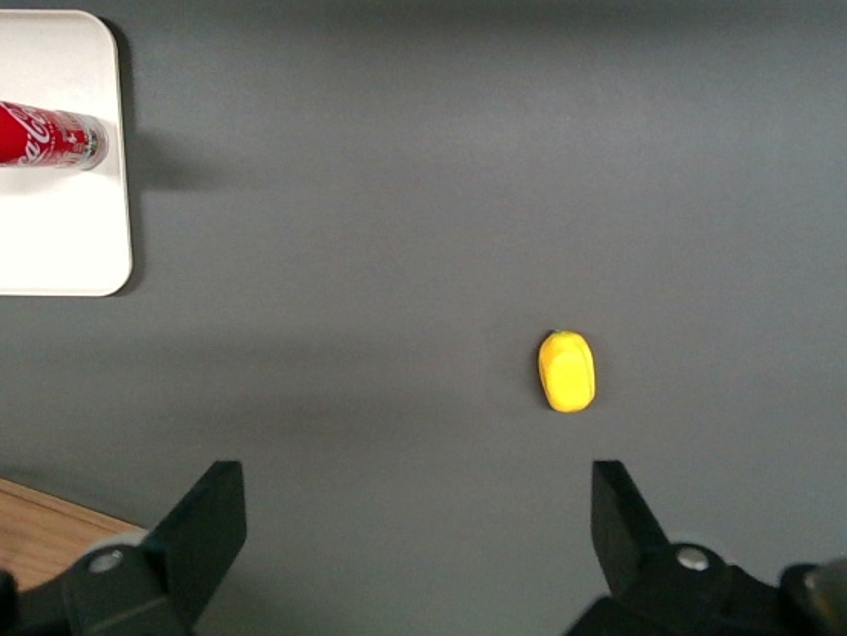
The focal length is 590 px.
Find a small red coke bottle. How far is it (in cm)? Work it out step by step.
Location: (0, 134)
Opposite edges: (23, 166), (32, 108)
Apparent span = sqrt((32 - 23)^2 + (166 - 108)^2) = 59 px
Physical span ≈ 4.7 cm
Distance = focal length * physical span / apparent span = 590 * 4.7 / 59 = 47.0 cm
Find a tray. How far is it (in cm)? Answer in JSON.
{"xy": [34, 230], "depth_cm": 57.2}
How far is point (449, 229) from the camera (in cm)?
57.3
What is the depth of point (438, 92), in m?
0.554
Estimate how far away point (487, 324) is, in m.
0.588
